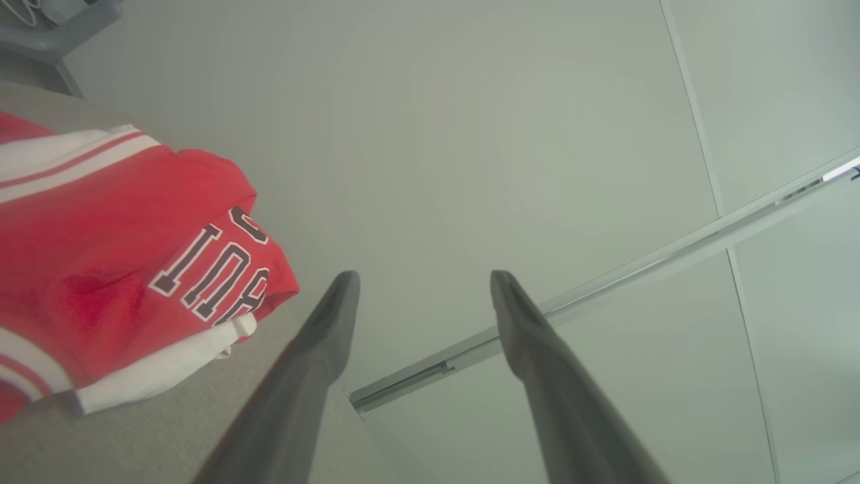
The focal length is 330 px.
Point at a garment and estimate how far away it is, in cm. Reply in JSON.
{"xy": [101, 269], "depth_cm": 16.0}
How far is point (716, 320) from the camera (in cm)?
79.3
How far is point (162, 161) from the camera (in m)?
0.21
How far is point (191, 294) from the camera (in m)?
0.20
